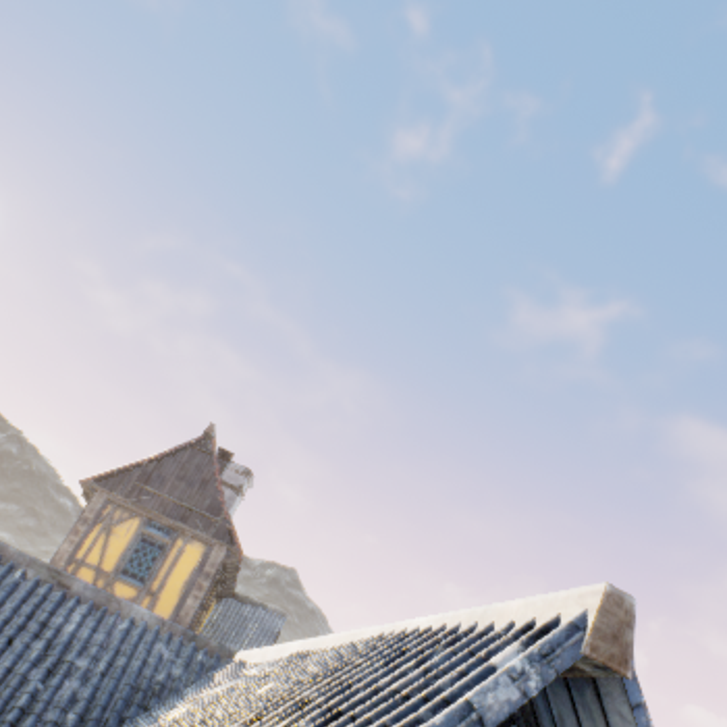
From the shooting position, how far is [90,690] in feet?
25.0

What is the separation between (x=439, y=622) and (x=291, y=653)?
3.08 metres

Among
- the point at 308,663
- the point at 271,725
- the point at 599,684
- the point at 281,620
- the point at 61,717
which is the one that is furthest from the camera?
the point at 281,620

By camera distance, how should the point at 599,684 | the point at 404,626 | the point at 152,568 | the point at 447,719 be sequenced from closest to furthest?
the point at 447,719, the point at 599,684, the point at 404,626, the point at 152,568

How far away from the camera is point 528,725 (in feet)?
10.3

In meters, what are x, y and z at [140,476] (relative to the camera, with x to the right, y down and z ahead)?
(-6.56, 3.50, 19.65)

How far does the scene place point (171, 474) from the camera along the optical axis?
19871mm

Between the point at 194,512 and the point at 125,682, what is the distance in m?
11.7

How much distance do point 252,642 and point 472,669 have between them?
21.9m

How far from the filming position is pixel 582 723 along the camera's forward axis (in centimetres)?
278

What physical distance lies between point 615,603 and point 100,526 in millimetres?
18415

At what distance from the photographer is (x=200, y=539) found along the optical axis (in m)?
18.9

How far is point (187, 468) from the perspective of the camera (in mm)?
20073

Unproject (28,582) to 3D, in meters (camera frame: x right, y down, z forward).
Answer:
(-4.32, 2.90, 8.54)

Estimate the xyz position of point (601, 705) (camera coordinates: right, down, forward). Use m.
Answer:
(1.01, 1.46, 2.66)

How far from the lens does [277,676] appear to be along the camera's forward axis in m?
5.24

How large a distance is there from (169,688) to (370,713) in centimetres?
658

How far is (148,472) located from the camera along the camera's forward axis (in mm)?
19758

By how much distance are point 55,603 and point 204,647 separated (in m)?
2.03

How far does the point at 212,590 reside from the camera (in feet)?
65.5

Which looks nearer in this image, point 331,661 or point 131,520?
point 331,661

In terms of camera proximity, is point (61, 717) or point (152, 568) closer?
point (61, 717)

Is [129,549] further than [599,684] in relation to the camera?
Yes
